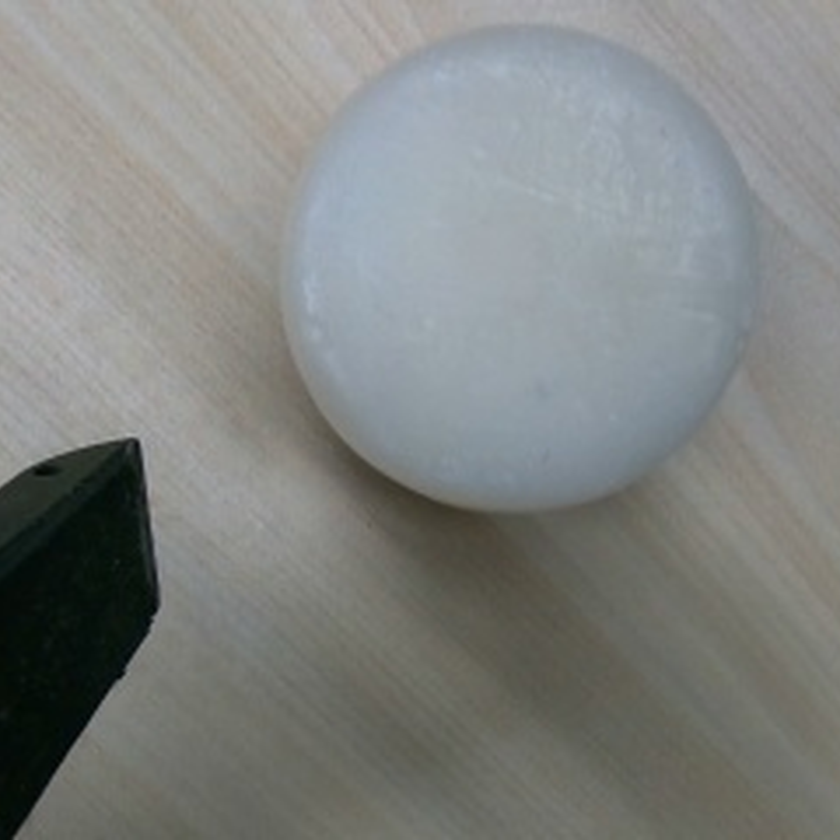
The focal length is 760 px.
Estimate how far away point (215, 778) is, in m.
0.144
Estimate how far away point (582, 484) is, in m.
0.104
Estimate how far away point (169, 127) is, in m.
0.128
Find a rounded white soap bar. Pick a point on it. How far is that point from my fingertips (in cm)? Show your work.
Where the fingertips would meet: at (513, 463), depth ≈ 11.2 cm
Rounded white soap bar: at (519, 288), depth ≈ 10.0 cm
Forward = object depth − fingertip depth = 10.0 − 11.2 = -1.2 cm
Right of the fingertips ≈ 0.0 cm
Down from the fingertips ≈ -2.4 cm
Distance = √(forward² + right² + down²) = √((-1.2)² + 0.0² + (-2.4)²) = 2.7 cm
